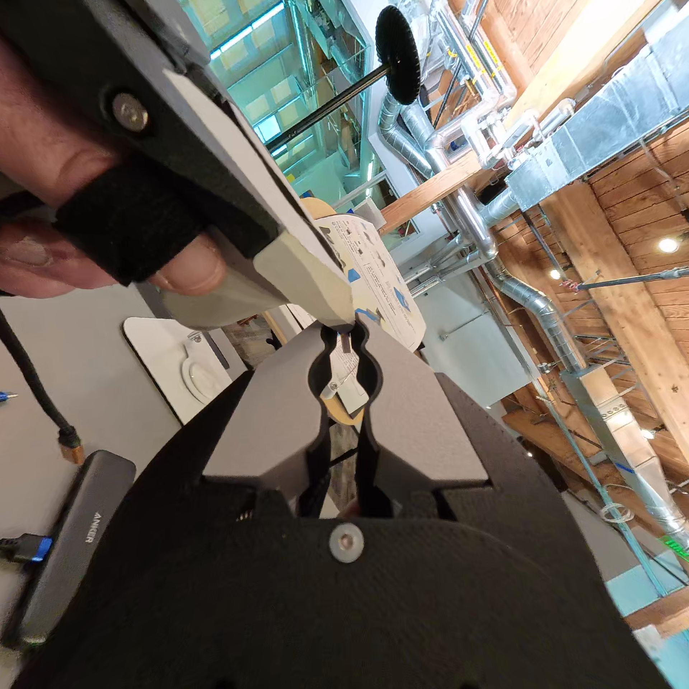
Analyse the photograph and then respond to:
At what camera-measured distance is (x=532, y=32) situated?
7.827 feet

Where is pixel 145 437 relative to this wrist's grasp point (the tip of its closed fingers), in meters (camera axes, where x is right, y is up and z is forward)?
(-0.206, -0.111, 0.146)

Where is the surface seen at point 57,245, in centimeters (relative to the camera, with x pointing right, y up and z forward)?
(-9.5, 3.3, 9.5)

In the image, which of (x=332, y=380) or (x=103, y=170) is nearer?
(x=103, y=170)

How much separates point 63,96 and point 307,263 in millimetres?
63

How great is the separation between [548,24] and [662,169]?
1.429 metres

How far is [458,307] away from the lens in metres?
4.618

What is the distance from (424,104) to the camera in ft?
11.412

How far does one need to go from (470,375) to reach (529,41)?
3818mm

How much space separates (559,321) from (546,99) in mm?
1947

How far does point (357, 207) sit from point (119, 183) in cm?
174.0

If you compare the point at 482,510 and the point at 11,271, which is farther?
the point at 11,271

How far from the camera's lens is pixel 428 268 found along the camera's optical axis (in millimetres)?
4375

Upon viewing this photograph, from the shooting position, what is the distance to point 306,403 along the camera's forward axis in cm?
8.3

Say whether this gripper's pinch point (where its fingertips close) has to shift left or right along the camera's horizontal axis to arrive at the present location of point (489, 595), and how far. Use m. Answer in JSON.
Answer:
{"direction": "right", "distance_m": 0.022}

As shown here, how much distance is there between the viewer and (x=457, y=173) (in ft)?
8.543

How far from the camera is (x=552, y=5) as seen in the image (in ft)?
7.113

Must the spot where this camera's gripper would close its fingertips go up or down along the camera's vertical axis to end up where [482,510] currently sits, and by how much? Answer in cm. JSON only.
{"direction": "down", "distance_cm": 4.8}

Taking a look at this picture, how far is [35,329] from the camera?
0.848 ft

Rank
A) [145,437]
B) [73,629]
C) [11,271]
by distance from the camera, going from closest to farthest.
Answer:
[73,629] → [11,271] → [145,437]

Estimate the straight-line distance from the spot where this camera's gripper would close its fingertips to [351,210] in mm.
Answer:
1665

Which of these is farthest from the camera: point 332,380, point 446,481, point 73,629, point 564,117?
point 564,117

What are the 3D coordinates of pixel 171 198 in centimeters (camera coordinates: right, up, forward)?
(-4.4, 3.7, 7.4)

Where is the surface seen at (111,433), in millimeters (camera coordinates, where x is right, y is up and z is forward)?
(-217, -83, 269)

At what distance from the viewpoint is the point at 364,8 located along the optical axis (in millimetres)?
2559

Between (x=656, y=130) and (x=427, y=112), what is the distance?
2.382 metres

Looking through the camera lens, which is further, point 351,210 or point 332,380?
point 351,210
